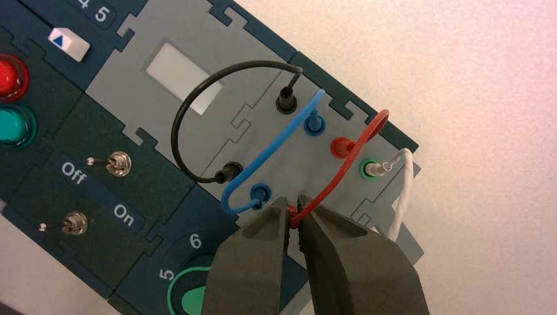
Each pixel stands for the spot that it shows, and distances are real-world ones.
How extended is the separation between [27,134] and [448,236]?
354 millimetres

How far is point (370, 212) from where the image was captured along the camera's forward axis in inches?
7.08

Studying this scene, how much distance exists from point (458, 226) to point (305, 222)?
0.219 meters

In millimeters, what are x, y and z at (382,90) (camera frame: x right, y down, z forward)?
(100, -63, 258)

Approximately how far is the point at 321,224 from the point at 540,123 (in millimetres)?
276

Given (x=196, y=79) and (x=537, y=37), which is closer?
(x=196, y=79)

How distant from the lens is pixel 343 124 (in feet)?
0.585

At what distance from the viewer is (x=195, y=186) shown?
0.614ft

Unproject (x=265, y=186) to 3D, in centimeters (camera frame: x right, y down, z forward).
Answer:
(-0.6, 1.8, 18.3)

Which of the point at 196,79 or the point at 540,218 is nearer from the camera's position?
the point at 196,79

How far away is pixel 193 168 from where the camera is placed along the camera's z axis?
187 millimetres

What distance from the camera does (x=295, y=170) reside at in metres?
0.182

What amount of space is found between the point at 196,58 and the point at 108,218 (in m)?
0.126

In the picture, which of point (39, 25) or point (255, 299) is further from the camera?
point (39, 25)

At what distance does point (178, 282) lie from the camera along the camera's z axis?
17.0cm

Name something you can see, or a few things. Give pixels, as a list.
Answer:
- black wire (178,125)
- white wire (407,184)
- red wire (340,176)
- blue wire (274,146)
- pale rectangular window (184,78)

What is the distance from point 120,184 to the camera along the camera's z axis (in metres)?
0.190

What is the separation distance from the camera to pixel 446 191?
0.259m
